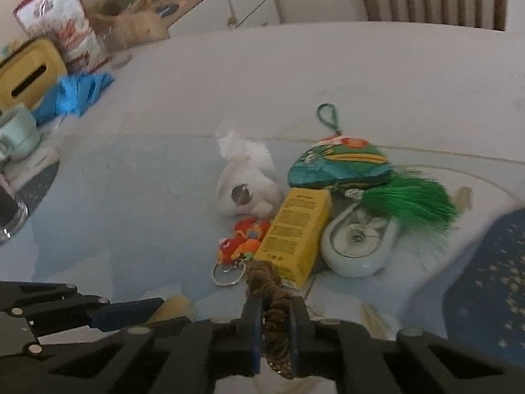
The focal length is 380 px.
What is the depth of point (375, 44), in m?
0.48
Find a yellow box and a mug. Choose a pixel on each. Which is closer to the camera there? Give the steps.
Yellow box: pixel (289, 246), depth ~ 26.0 cm
Mug: pixel (14, 133), depth ~ 51.5 cm
Depths: 26.0 < 51.5
Answer: yellow box
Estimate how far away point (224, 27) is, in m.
0.93
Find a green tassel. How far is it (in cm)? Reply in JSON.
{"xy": [416, 200], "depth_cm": 28.1}
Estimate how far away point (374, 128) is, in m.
0.37
